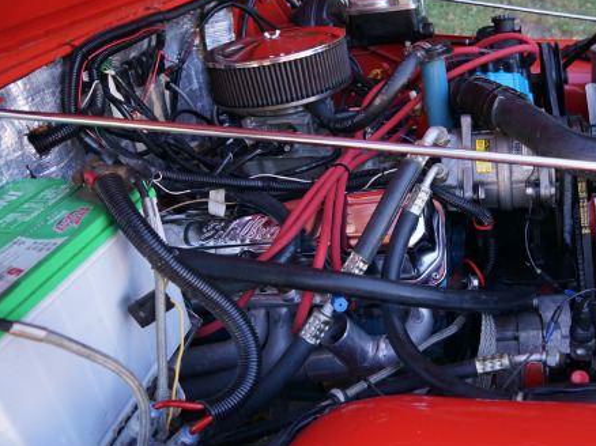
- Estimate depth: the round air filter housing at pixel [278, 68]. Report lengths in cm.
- About 167.6 cm.
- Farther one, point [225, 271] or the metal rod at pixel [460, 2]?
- The metal rod at pixel [460, 2].
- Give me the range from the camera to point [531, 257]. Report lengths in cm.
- About 169.3 cm.
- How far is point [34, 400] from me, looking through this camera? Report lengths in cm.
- About 116.9 cm.
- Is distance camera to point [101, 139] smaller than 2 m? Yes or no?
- Yes.
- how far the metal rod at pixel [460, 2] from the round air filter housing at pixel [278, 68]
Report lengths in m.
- About 0.828 m.
